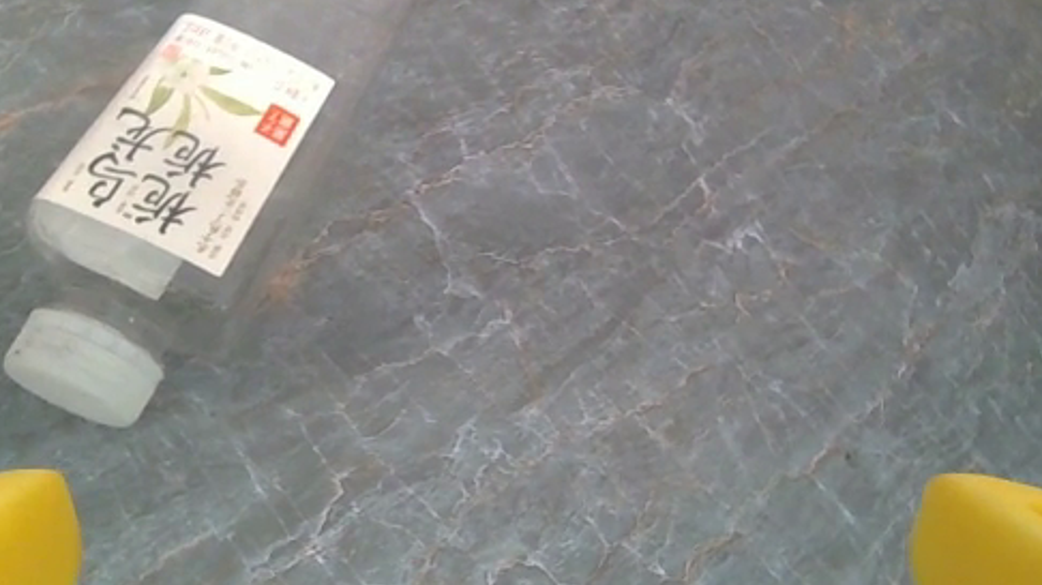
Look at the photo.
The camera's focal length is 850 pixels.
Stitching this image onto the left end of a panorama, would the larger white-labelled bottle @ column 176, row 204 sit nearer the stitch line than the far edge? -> no
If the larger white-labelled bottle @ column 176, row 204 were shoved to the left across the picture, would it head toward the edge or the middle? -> the edge
